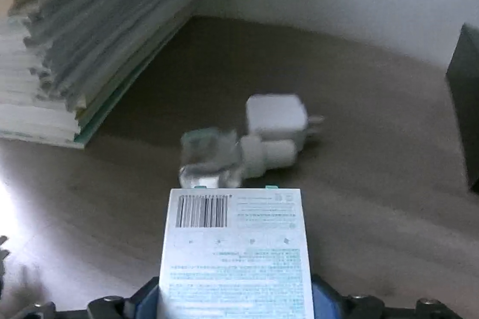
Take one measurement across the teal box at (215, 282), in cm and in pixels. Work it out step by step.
Physical size ≈ 6.2 cm
Edges: (159, 282), (310, 282)
Size in the image = 310 - 159 = 151 px
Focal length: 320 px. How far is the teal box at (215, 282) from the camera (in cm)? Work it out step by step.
Distance from the camera = focal length * physical size / size in the image = 320 * 6.2 / 151 = 13.1 cm
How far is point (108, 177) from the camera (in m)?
0.227
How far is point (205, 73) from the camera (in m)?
0.299
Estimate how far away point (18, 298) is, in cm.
17.2
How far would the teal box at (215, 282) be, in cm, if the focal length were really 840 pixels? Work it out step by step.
Distance from the camera = focal length * physical size / size in the image = 840 * 6.2 / 151 = 34.5 cm
